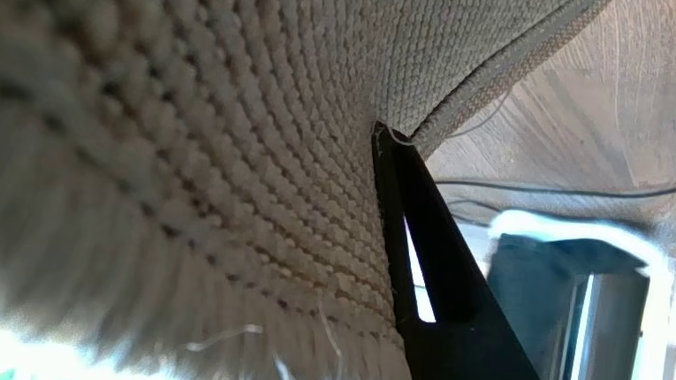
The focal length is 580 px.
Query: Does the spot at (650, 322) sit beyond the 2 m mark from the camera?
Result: no
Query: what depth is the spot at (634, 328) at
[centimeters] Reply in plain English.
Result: The distance between the lens and the spot at (634, 328) is 112.3 cm.
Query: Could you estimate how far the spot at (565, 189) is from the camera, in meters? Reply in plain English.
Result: The spot at (565, 189) sits 0.885 m from the camera.
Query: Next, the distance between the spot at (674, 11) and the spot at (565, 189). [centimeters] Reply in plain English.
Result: From the spot at (674, 11) to the spot at (565, 189) it is 48.3 cm.
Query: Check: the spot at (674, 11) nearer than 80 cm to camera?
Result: yes
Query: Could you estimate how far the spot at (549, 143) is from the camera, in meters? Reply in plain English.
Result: The depth of the spot at (549, 143) is 0.731 m.
